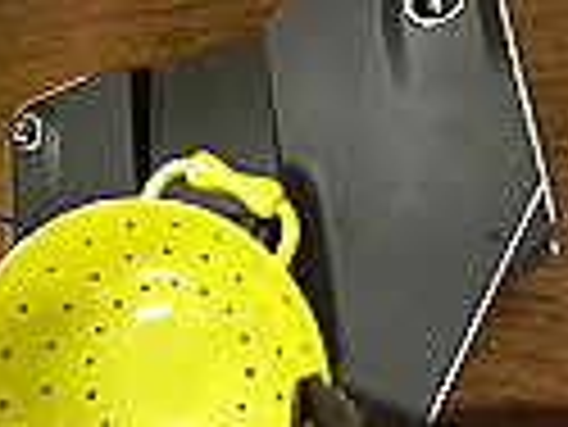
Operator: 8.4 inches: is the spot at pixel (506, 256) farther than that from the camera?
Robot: yes
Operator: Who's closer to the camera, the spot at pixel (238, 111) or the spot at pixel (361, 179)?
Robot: the spot at pixel (361, 179)
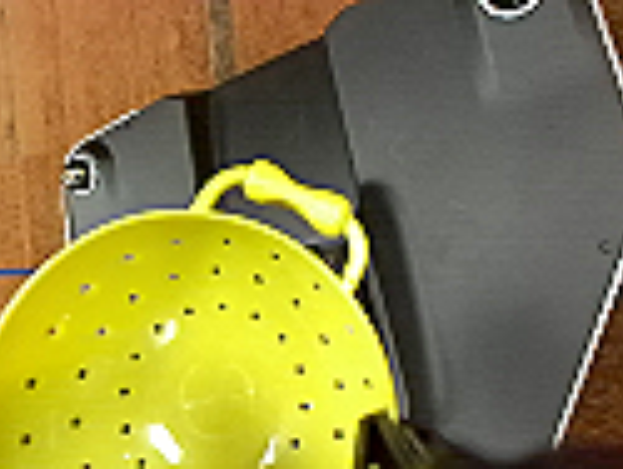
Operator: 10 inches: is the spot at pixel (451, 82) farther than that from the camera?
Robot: yes
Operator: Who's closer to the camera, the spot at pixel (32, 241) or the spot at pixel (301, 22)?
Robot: the spot at pixel (301, 22)
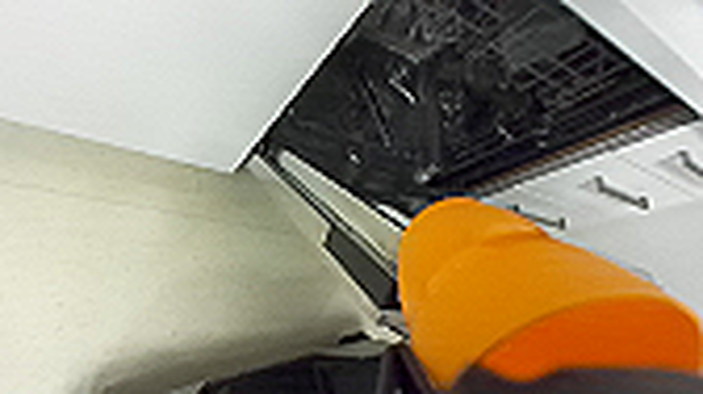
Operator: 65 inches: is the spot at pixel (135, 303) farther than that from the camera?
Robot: no
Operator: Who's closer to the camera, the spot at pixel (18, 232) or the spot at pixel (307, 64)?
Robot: the spot at pixel (307, 64)
